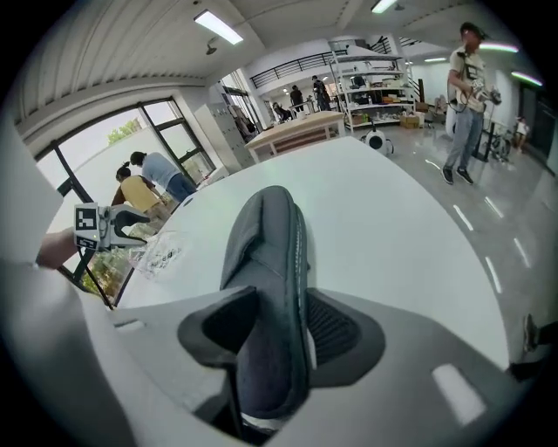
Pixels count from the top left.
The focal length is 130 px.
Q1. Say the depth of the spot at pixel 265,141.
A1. 120 cm

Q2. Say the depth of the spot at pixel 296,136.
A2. 302 cm

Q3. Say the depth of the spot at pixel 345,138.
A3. 37 cm

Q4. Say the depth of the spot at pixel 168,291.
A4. 19 cm

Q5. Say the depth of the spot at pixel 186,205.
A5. 51 cm

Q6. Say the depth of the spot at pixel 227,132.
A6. 271 cm

